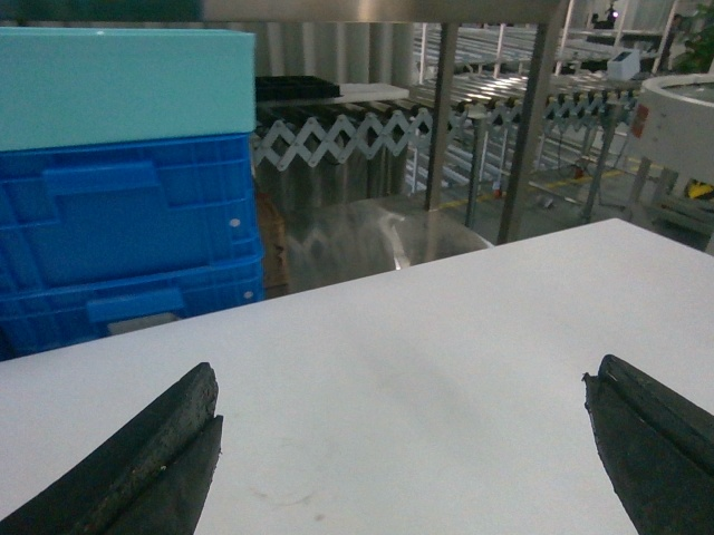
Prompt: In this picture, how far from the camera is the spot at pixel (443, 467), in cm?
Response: roughly 39.8 cm

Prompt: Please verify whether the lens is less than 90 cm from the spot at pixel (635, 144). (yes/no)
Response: no

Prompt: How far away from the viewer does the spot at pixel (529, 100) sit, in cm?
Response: roughly 104.5 cm

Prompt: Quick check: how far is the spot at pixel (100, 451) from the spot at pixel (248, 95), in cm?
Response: roughly 49.8 cm

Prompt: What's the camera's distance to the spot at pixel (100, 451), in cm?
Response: roughly 7.6 cm

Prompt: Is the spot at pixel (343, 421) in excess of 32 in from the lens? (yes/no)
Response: no

